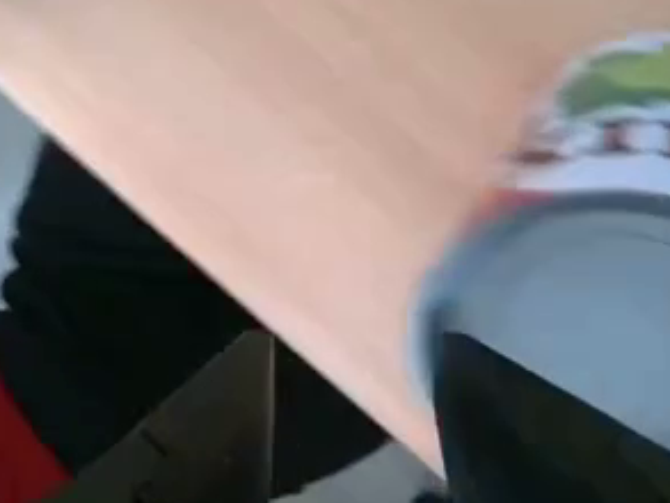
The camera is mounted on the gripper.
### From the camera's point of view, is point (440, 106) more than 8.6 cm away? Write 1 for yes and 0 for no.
1

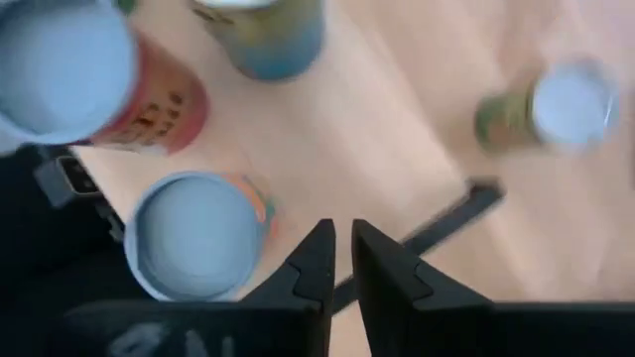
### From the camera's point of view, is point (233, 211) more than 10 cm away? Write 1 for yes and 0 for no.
1

